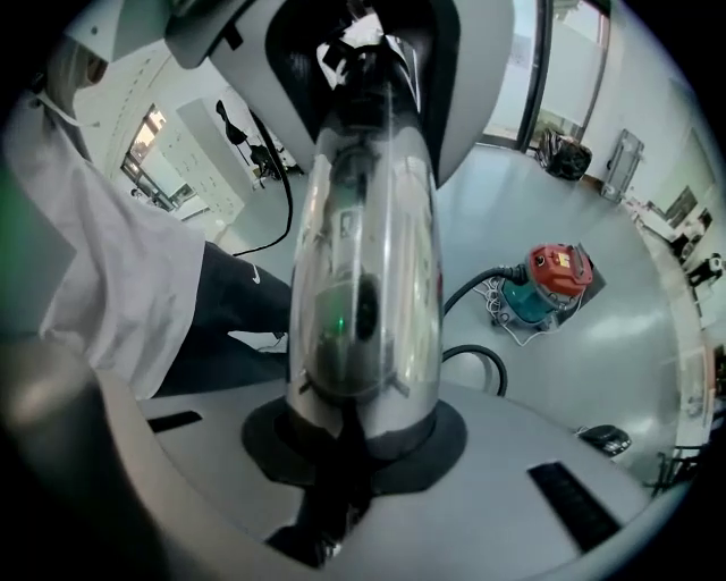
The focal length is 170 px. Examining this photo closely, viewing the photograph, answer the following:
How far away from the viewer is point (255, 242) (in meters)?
1.57

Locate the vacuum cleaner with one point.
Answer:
(550, 284)

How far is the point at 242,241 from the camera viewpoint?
65.15 inches

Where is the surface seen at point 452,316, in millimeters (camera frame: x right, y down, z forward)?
(512, 178, 859)

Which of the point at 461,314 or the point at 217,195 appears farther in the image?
the point at 217,195

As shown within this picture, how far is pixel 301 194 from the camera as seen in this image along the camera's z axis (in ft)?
5.75

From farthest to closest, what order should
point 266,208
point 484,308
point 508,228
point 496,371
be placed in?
point 266,208 > point 508,228 > point 484,308 > point 496,371

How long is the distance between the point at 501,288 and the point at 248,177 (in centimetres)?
325.0

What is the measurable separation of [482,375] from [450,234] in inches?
35.96

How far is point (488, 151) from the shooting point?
1592 mm

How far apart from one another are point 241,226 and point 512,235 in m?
2.73

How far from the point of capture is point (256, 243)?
1.55m

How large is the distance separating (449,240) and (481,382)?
899 millimetres

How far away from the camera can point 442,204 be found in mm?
1264

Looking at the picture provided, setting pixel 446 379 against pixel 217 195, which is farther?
pixel 217 195

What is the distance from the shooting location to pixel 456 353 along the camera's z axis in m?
0.75

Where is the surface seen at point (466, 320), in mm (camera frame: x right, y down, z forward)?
(589, 201, 829)

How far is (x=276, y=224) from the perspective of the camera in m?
1.61
